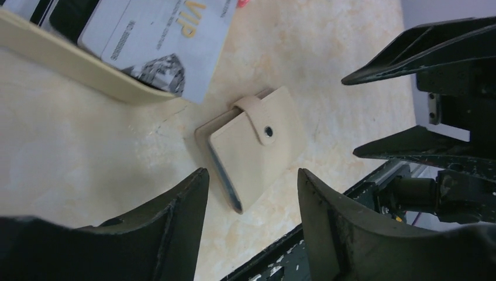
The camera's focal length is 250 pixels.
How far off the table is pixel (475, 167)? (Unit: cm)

15.1 cm.

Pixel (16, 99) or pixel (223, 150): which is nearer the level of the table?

Pixel (16, 99).

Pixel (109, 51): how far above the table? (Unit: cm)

3.8 cm.

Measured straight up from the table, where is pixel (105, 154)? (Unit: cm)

0.0 cm.

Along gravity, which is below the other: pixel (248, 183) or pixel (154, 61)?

Pixel (248, 183).

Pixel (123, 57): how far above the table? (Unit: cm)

3.9 cm.

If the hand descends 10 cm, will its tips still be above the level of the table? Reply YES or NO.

NO.

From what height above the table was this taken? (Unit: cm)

17.1 cm.

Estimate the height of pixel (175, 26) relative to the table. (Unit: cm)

4.2 cm.

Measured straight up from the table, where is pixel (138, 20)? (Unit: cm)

3.9 cm.

